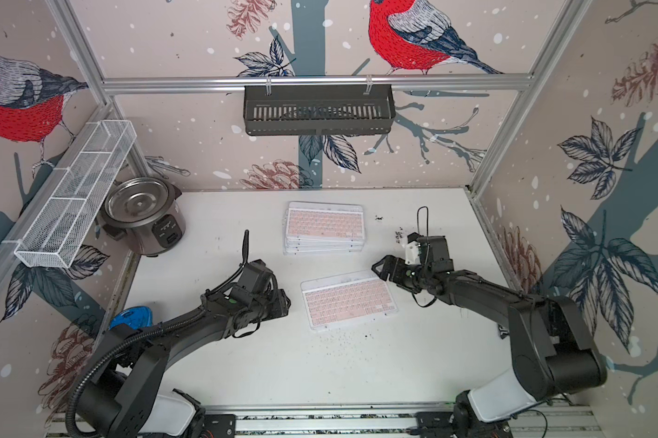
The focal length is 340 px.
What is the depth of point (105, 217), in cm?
94.3
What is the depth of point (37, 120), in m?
0.751
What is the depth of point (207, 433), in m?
0.742
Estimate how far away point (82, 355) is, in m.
0.883
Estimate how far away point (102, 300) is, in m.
0.978
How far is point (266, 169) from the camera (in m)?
1.213
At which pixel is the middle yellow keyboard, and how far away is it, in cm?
(326, 248), 105.8 cm
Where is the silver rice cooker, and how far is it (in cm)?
(143, 212), 100.6 cm
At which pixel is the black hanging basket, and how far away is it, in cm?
(269, 110), 95.7 cm
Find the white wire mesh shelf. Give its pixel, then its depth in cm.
(69, 205), 77.3 cm
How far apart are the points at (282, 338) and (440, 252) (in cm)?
45.3
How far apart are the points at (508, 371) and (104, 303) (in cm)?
100.5
